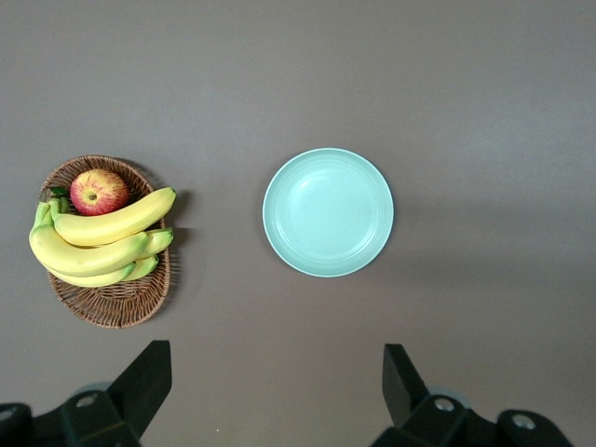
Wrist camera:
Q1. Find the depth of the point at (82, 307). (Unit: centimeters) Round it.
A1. About 59 centimeters from the camera.

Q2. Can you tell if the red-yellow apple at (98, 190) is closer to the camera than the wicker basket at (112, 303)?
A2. Yes

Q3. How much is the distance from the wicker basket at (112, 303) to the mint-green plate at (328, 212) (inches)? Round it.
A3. I get 15 inches.

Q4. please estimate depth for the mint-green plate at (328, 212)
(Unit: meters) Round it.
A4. Roughly 0.57 meters.

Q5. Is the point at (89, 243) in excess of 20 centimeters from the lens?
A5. Yes

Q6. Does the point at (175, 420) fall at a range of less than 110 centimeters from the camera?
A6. Yes

